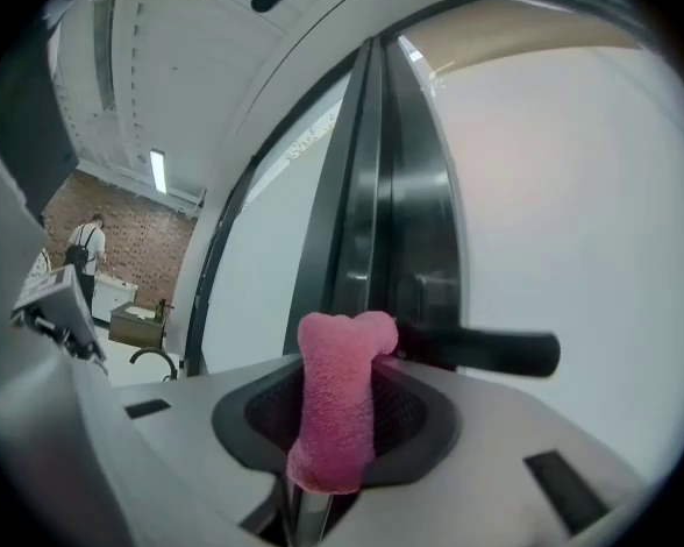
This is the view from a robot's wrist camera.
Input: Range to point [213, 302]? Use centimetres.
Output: About 113.9cm
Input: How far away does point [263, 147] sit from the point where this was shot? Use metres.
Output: About 1.399m
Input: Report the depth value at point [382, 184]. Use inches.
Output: About 7.7in
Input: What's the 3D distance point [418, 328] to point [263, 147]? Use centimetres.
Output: About 197.6cm
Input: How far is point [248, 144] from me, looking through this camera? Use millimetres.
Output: About 1413mm
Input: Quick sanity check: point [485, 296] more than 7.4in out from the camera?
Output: No
